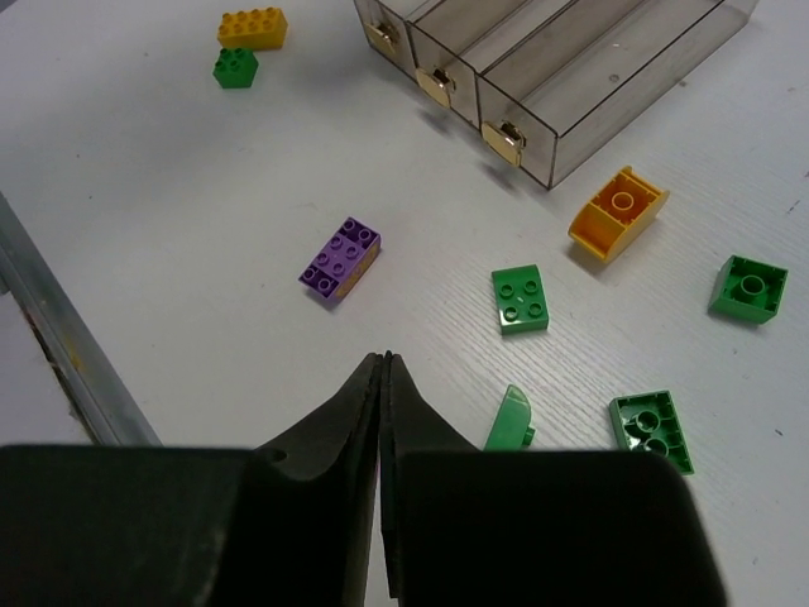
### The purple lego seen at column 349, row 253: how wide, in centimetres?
That'd be about 3.5 centimetres.

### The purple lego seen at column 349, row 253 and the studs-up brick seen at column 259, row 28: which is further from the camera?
I'd go with the studs-up brick.

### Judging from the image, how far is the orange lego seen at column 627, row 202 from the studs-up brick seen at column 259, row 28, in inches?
Roughly 15.3 inches.

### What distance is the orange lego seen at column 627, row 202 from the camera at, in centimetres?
The camera is 32.1 centimetres from the orange lego seen at column 627, row 202.

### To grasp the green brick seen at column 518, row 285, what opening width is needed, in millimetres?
Close to 31 millimetres.

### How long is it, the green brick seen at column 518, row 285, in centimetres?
It comes to about 4.3 centimetres.

